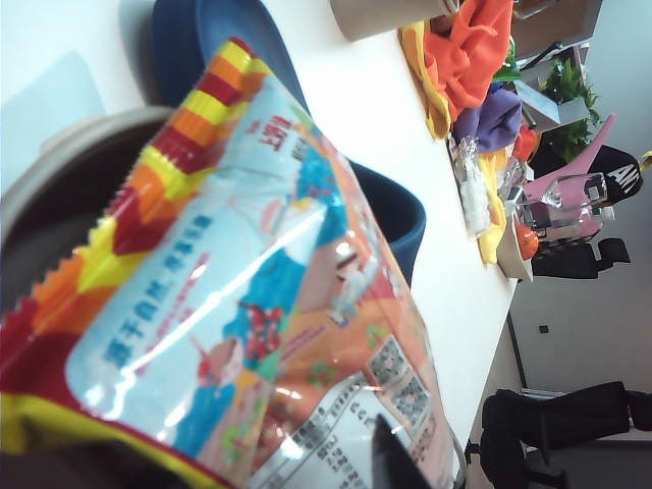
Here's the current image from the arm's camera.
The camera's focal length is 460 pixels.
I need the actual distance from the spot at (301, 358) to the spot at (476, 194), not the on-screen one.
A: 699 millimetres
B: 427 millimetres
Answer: A
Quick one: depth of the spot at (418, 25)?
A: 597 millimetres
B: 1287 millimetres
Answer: A
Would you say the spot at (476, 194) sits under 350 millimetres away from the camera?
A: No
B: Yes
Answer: A
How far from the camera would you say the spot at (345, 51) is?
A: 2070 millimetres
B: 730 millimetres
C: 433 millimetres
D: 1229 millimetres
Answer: C
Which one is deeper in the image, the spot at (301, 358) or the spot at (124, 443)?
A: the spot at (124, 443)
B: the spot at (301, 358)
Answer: B
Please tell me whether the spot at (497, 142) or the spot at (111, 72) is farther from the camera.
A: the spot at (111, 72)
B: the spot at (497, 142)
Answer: B
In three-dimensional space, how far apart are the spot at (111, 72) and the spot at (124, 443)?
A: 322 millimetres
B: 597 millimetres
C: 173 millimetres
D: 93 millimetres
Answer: C
